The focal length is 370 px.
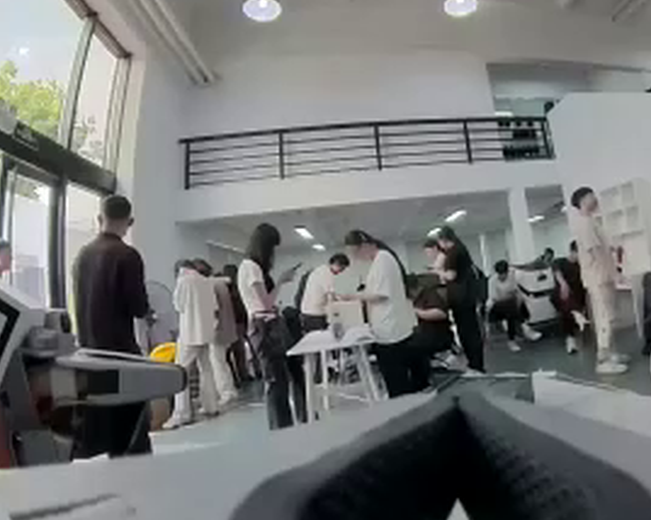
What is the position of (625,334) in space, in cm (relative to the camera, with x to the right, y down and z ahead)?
(348.8, 103.4, 339.4)

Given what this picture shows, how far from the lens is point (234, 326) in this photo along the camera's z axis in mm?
4556

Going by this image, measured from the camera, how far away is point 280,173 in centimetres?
574.8

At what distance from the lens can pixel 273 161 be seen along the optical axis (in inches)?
227.74

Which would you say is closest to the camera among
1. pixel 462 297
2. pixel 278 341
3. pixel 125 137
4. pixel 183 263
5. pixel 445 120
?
pixel 278 341

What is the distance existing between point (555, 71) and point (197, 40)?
23.313ft

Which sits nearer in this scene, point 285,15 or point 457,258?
point 457,258

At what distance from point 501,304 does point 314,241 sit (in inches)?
147.58

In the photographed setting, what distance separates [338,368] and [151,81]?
4673mm

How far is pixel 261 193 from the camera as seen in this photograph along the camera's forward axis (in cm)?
562.9

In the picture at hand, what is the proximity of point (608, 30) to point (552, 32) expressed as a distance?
1542mm

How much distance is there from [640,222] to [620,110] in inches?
61.65

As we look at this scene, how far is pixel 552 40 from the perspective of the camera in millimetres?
5414

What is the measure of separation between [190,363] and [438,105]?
5125 millimetres

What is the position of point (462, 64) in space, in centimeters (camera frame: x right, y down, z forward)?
(226.3, -350.6, 560.4)

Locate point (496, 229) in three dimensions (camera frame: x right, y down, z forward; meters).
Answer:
(3.326, -0.563, 6.634)

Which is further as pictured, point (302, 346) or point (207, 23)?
point (207, 23)

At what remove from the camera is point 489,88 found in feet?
18.131

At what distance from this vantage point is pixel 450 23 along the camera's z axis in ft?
18.532

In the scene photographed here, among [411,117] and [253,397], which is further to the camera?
[411,117]

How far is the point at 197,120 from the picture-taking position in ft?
19.667

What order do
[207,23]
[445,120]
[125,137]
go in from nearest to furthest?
[125,137], [445,120], [207,23]

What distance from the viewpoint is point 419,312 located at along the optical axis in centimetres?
335.1
